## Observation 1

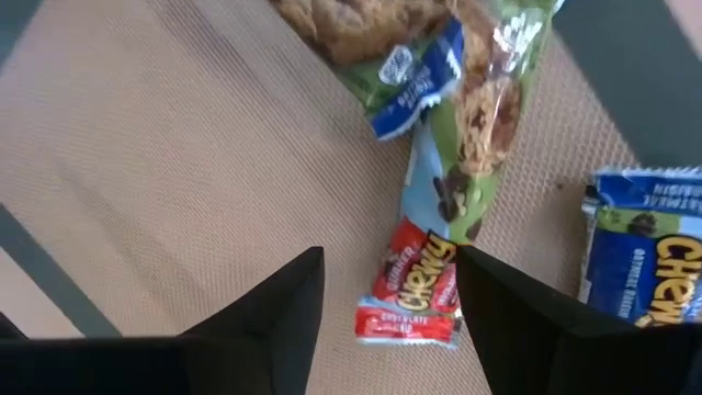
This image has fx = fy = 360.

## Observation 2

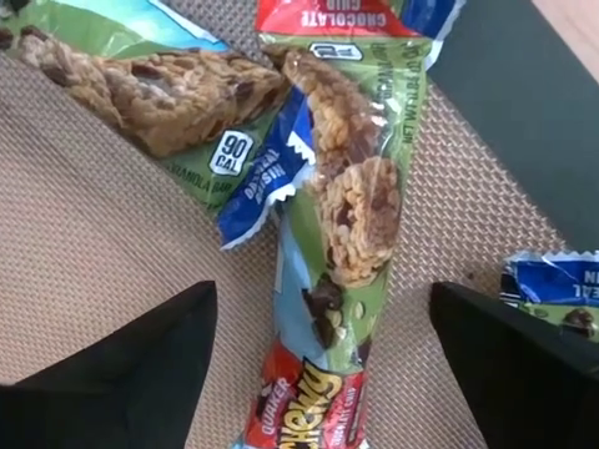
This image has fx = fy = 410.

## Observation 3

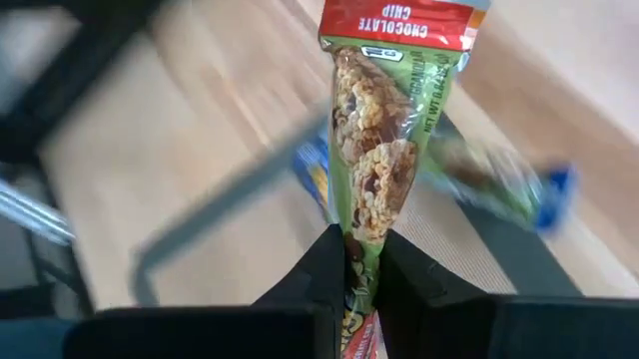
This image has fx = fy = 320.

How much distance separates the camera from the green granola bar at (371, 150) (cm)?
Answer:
7.9 centimetres, roughly.
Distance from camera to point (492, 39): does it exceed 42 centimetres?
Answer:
No
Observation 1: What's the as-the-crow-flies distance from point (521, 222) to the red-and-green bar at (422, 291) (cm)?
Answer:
Just about 4.5 centimetres.
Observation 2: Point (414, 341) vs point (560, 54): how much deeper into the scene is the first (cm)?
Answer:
Depth difference is 2.1 centimetres.
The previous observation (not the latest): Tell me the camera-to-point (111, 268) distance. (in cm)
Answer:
Looks like 11.5 centimetres.
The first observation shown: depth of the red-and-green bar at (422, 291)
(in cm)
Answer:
12.4 centimetres from the camera.
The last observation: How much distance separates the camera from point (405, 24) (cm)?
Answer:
About 7.7 centimetres.
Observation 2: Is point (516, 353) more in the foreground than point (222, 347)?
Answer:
Yes
